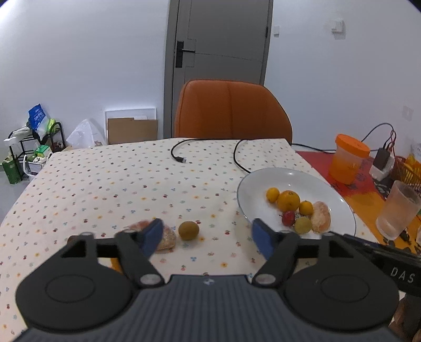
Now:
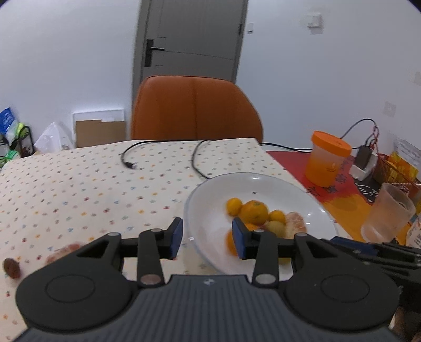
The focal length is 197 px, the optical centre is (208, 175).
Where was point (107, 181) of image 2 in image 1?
[161, 172]
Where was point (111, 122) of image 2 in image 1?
[144, 121]
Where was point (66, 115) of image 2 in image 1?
[98, 113]
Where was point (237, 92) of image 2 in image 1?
[269, 96]
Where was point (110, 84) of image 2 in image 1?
[142, 84]
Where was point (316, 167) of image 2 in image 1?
[339, 166]
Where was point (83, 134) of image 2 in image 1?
[115, 131]
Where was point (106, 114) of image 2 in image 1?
[138, 112]
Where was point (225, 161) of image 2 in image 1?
[262, 158]
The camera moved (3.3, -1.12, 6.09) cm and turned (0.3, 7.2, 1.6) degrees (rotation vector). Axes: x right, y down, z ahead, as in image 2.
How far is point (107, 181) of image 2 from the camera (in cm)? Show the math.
In image 1: (161, 172)
Lens distortion: too large to triangulate
Estimated depth ~ 30.2 cm
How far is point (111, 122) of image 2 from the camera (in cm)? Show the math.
In image 1: (144, 121)
Lens distortion: too large to triangulate
Estimated depth ~ 136.5 cm
